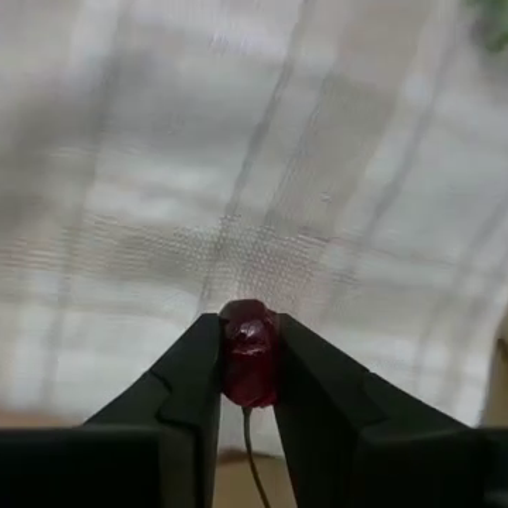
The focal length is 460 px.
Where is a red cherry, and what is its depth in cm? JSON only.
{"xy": [250, 326], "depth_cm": 9.4}
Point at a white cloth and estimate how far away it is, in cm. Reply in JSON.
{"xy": [61, 170], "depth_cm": 11.1}
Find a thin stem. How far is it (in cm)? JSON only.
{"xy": [246, 428], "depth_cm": 14.9}
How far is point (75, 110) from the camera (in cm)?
10.6
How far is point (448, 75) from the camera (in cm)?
11.6
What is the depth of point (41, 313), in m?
0.123
